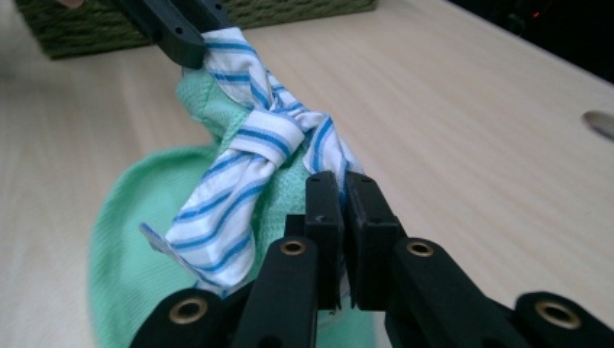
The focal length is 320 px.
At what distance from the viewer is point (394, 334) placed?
6.8cm

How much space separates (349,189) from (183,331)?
0.055m

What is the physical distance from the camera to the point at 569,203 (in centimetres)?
22.5

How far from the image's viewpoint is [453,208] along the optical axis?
0.700 ft

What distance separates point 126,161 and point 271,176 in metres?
0.156

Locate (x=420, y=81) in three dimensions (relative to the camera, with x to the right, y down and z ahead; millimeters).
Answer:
(114, -92, 314)

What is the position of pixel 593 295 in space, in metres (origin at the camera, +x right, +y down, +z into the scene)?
(0.166, 0.070, 0.182)

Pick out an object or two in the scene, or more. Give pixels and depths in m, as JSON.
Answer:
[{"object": "fabric", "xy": [329, 155], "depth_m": 0.104}]

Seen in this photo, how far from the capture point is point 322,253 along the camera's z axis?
0.240 feet

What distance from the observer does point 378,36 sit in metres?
0.371

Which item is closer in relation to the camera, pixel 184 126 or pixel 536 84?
pixel 184 126

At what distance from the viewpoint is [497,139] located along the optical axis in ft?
0.869

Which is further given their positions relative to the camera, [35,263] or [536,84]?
[536,84]

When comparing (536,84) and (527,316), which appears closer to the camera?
(527,316)

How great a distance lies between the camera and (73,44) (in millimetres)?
278

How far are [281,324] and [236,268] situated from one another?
0.148 feet

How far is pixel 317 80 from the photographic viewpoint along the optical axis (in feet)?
0.978

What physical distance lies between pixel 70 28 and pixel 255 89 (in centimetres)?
25.0
